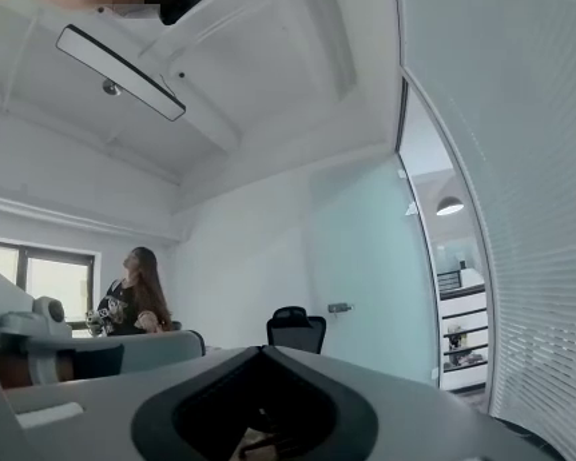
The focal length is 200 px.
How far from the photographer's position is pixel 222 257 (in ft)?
7.623

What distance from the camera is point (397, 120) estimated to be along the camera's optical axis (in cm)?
145.2

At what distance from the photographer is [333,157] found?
2.112 meters

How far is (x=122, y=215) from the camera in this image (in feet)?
6.818

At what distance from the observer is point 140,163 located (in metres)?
2.455

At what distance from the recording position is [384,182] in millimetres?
1862

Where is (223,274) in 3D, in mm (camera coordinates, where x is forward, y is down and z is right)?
(2255, 519, -756)

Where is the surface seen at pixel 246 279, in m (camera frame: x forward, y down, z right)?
(2.128, 0.544, -0.453)

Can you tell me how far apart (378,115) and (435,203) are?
1.267 meters

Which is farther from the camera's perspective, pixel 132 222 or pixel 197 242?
pixel 197 242

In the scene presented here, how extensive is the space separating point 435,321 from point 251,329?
5.746ft

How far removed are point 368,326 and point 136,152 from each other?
3.614m

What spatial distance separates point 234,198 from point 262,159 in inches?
23.54

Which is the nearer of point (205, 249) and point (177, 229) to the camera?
point (205, 249)

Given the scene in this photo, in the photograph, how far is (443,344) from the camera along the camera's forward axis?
4.515 feet

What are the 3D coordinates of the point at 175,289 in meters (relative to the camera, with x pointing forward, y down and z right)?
(2.509, 0.825, -1.589)

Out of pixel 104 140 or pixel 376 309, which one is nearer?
pixel 376 309

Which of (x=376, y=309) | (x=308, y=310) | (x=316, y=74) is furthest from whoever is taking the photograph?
(x=316, y=74)

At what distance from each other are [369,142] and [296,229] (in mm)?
1209

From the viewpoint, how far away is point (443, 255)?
218.5 cm

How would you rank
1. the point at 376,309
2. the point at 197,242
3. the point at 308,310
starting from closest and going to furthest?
1. the point at 376,309
2. the point at 308,310
3. the point at 197,242

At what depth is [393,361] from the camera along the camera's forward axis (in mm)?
1457

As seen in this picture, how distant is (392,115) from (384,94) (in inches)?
8.65
